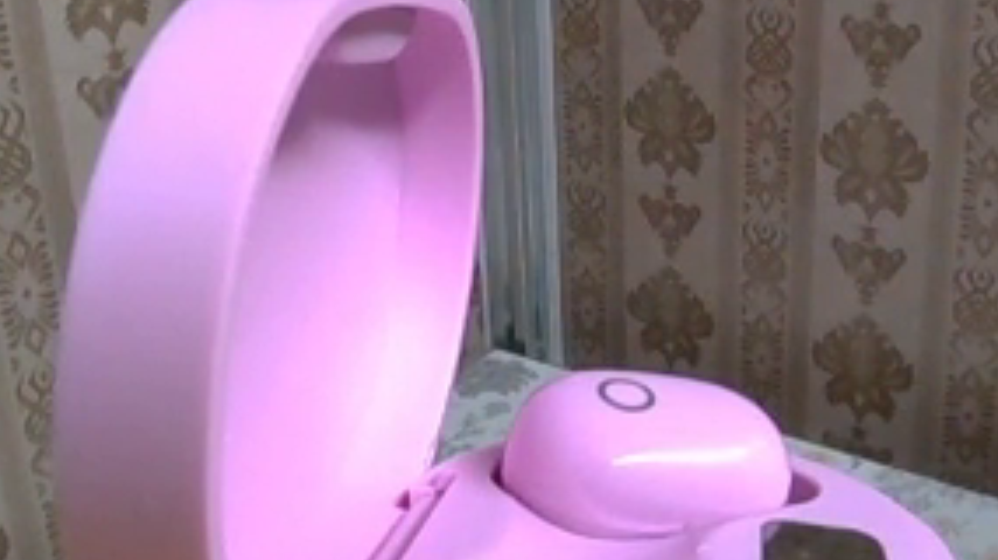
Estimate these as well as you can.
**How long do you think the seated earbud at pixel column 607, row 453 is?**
2.0 cm.

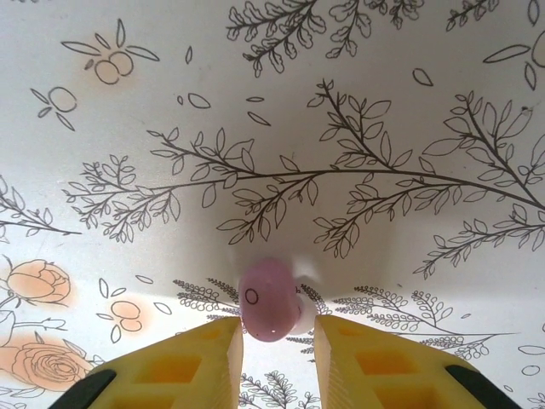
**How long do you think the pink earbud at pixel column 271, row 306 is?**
2.3 cm.

